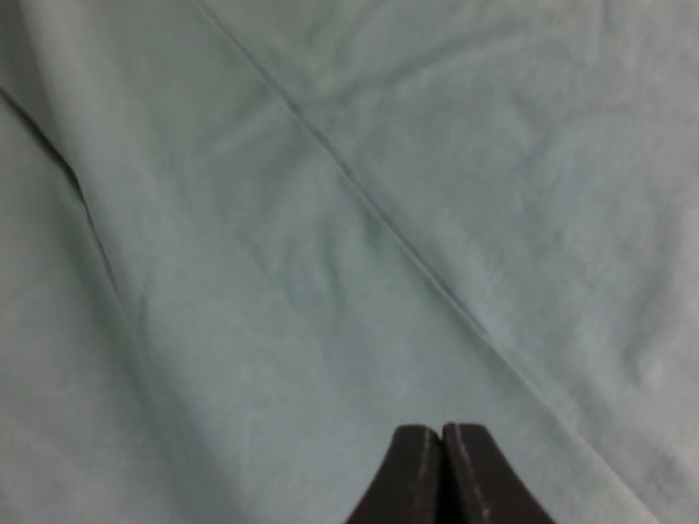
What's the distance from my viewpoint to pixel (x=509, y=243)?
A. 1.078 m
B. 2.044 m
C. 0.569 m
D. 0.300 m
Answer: D
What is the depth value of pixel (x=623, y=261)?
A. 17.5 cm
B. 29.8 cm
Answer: B
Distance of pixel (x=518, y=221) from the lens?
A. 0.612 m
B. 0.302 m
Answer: B
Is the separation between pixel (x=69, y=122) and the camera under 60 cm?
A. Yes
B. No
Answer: A
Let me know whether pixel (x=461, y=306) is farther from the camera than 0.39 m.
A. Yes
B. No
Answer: B
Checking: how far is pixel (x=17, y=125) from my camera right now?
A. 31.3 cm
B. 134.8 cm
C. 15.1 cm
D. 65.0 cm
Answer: A
